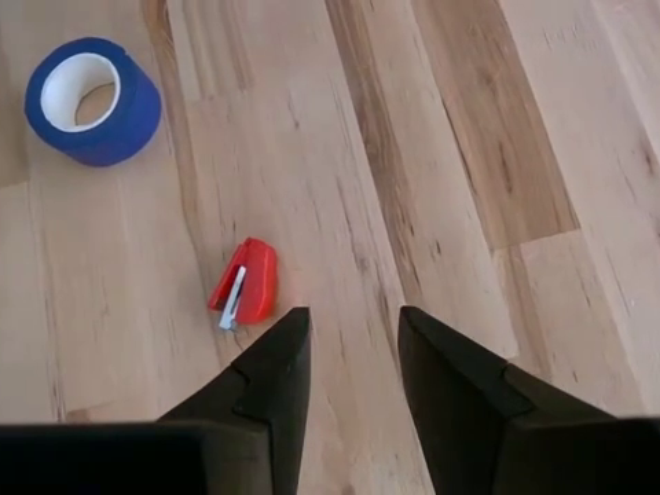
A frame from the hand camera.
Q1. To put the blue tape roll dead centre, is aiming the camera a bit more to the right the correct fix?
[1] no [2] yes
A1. 1

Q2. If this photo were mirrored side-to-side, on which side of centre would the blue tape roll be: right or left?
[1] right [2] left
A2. 1

